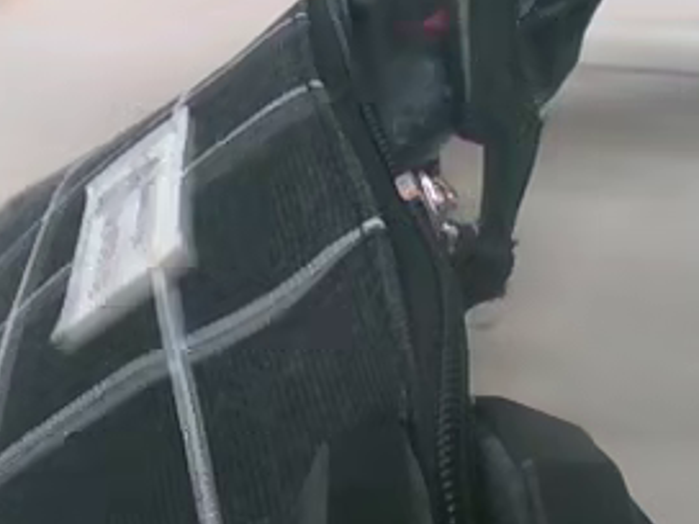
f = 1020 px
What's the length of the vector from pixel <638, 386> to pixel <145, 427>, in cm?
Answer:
Pixel <638, 386> and pixel <145, 427> sit about 14.2 centimeters from each other.
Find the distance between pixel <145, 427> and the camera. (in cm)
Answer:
From the viewpoint of this photo, pixel <145, 427> is 13.2 centimeters away.
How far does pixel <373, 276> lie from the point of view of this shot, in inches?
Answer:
The camera sees pixel <373, 276> at a depth of 4.7 inches.
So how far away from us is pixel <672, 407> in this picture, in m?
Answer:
From the viewpoint of this photo, pixel <672, 407> is 0.230 meters away.
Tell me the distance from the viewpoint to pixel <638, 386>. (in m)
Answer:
Pixel <638, 386> has a depth from the camera of 0.237 meters.
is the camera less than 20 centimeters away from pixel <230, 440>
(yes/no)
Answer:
Yes
